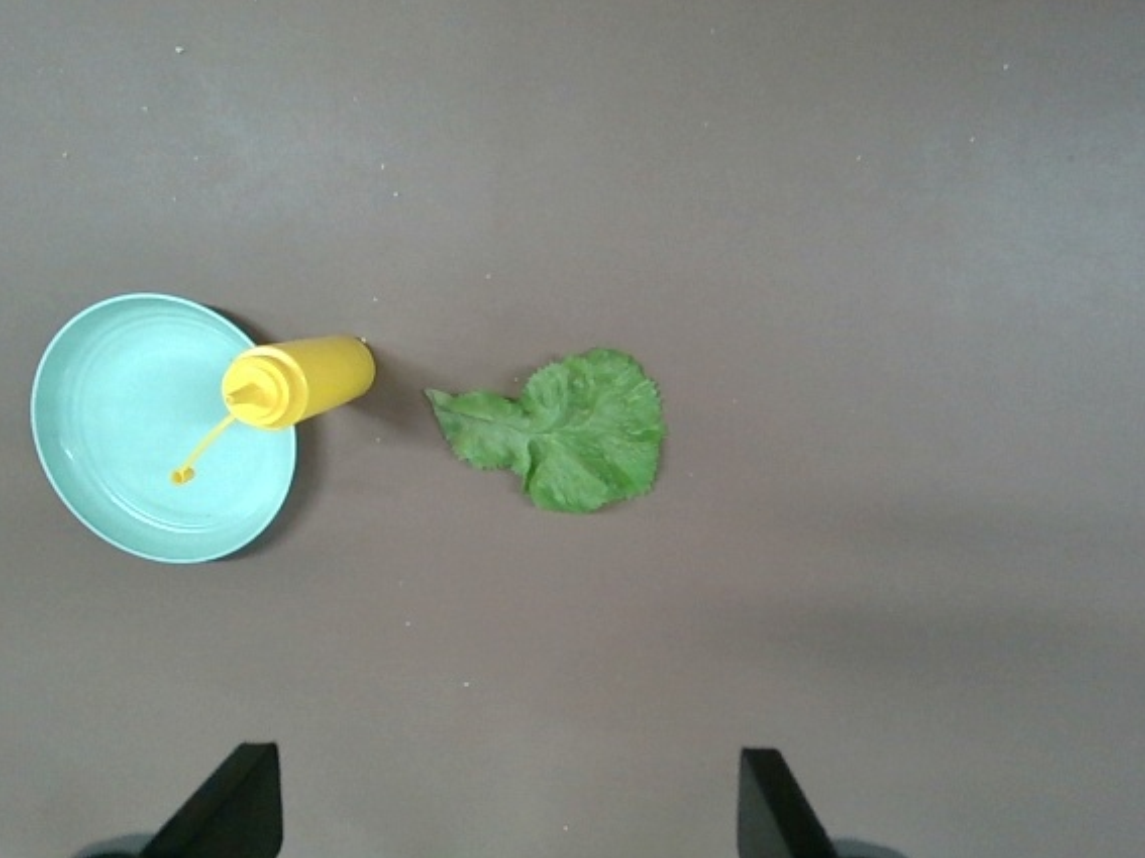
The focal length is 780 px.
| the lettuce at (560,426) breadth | 143 mm. |
